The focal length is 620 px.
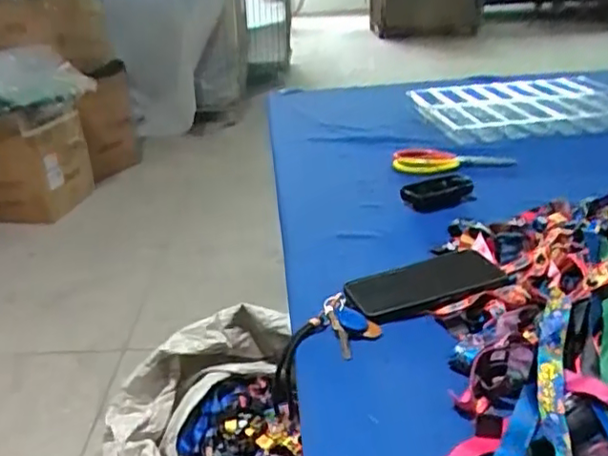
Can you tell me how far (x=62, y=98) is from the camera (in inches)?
100.81

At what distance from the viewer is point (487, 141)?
48.48 inches

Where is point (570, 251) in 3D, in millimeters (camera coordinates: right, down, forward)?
(280, 25, 669)

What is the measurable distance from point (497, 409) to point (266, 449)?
60.7 cm

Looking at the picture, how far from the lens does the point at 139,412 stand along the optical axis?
1.147m

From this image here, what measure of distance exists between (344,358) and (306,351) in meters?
0.036

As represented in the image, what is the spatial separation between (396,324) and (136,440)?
672mm

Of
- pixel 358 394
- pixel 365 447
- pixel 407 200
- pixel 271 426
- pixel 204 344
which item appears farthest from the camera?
pixel 204 344

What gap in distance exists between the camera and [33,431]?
1.691 meters

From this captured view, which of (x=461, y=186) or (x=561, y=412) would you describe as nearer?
(x=561, y=412)

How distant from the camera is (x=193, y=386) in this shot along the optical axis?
1.169 metres

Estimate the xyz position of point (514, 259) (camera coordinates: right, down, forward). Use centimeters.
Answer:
(24.1, 3.7, 72.3)

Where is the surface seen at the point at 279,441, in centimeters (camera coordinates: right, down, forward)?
(-4.2, 36.2, 104.4)

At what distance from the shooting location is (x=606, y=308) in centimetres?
56.9

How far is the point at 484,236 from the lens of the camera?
0.772 meters

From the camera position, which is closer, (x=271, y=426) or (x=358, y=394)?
(x=358, y=394)

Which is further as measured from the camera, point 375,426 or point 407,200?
point 407,200

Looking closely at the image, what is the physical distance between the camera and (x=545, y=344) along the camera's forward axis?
53.7cm

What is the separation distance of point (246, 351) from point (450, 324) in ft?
2.051

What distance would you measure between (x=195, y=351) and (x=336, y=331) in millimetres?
613

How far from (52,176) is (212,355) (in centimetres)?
176.1

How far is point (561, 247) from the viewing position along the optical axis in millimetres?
686

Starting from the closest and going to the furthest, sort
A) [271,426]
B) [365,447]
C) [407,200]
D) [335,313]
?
[365,447], [335,313], [407,200], [271,426]
